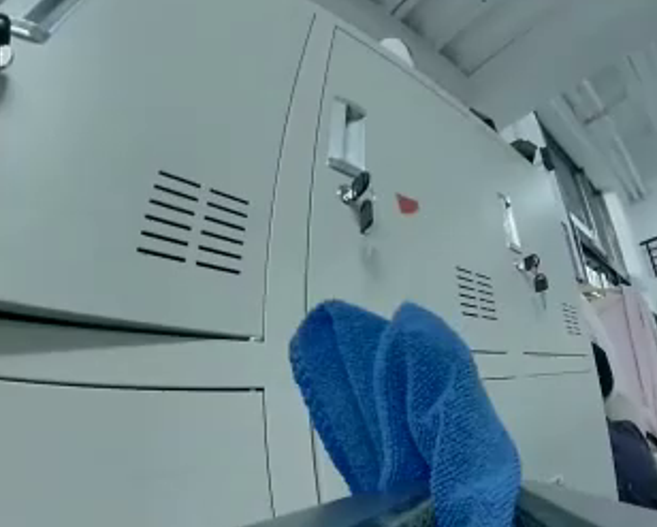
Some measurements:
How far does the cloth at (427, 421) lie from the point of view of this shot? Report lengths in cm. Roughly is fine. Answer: I'd say 8 centimetres.
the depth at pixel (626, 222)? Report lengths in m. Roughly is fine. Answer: It's about 3.81 metres away.
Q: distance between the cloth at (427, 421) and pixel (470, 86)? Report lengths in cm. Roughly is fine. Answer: ~179 centimetres
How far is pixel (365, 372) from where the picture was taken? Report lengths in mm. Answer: 98 millimetres.
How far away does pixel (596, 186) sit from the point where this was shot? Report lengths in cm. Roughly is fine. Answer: Roughly 414 centimetres.
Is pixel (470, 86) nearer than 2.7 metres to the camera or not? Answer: yes
